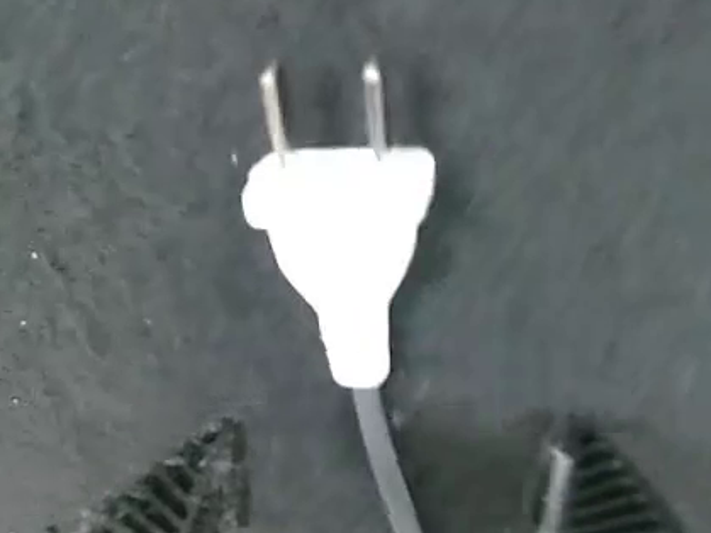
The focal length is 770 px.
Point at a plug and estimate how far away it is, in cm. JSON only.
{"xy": [341, 211], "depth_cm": 10.7}
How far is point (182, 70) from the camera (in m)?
0.111
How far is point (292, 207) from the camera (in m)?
0.108
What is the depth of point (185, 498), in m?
0.109
